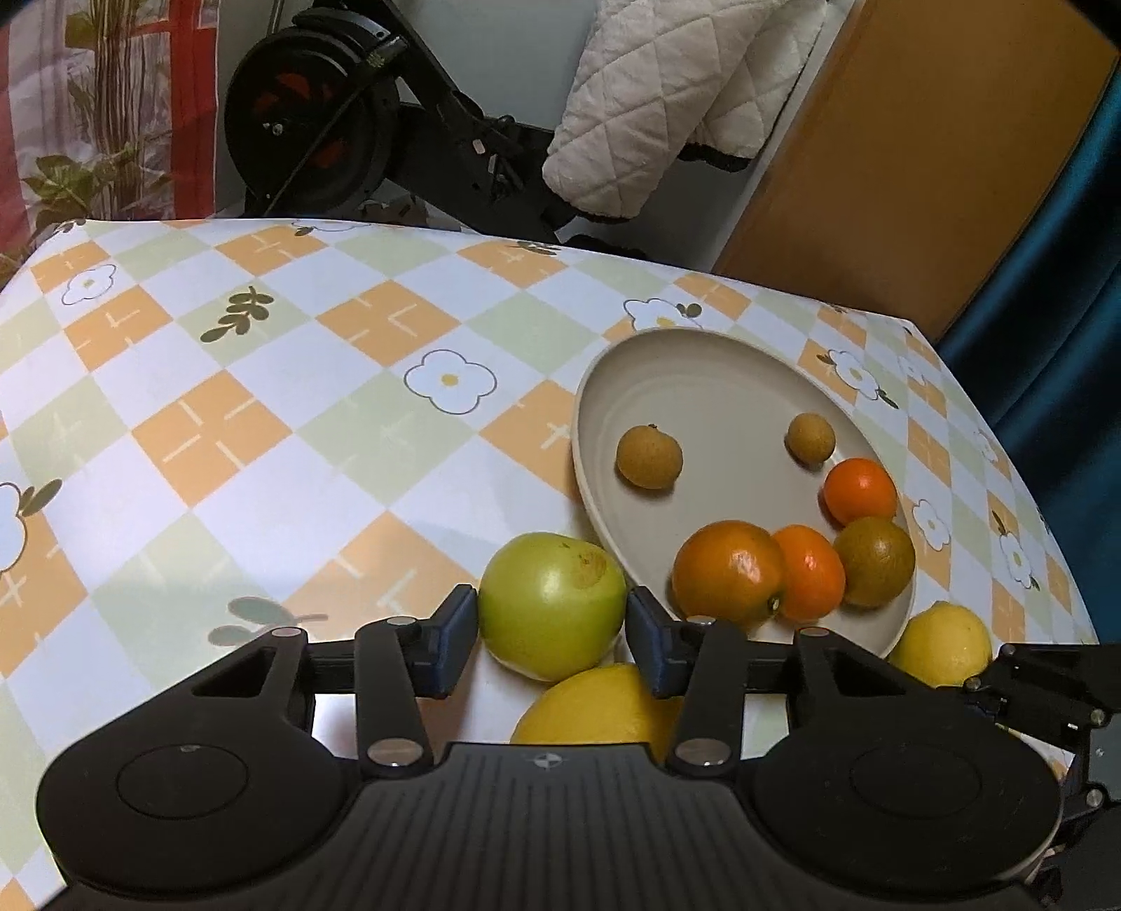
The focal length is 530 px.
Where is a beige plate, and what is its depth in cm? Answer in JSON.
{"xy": [701, 365], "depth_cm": 28.3}
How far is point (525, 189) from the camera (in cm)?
86.5
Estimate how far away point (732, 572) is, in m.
0.170
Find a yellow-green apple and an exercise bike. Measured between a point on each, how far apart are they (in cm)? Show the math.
Yellow-green apple: at (554, 603), depth ~ 13.7 cm
Exercise bike: at (330, 134), depth ~ 83.7 cm
Offset in the image plane ~ 85.9 cm
Depth offset = 83.7 - 13.7 = 70.0 cm
Total distance = sqrt(offset in the image plane**2 + depth offset**2) = sqrt(85.9**2 + 70.0**2) = 110.8 cm
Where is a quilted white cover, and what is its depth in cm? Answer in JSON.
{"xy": [666, 106], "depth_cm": 54.2}
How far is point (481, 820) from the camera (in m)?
0.049
